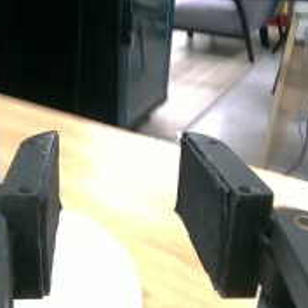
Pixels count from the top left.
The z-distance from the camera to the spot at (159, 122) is 2.15m.
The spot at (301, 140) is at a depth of 2.02m.
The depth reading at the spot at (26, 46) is 1.45m.
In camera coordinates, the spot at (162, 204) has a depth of 0.42m.
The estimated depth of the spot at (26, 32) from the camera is 1.42m.
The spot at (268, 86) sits 2.71m from the camera.
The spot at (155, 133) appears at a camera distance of 2.04m.
